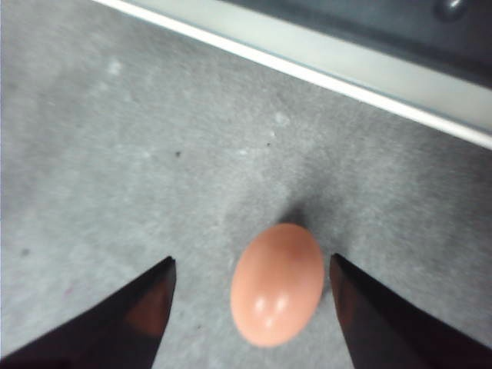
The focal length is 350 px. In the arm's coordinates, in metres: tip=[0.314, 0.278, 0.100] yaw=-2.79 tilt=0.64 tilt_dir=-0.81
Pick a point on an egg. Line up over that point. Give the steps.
Egg: pixel (277, 283)
Where the gripper would land: (276, 265)
Error right in the image ≈ 0.001 m
Error up in the image ≈ -0.009 m
Image right, in the arm's axes = (cos(yaw), sin(yaw)) = (cos(-2.79), sin(-2.79)) = (-0.939, -0.344)
Image up, in the arm's axes = (-sin(yaw), cos(yaw)) = (0.344, -0.939)
Move = error right · image right + error up · image up = 0.001 · (-0.939, -0.344) + (-0.009) · (0.344, -0.939) = (-0.004, 0.008) m
Goal = tip + move = (0.314, 0.278) + (-0.004, 0.008) = (0.310, 0.286) m
Length of the move = √((-0.004)² + 0.008²) = 0.009 m
Lined up before the move (within 0.02 m)? 0.009 < 0.02, so yes
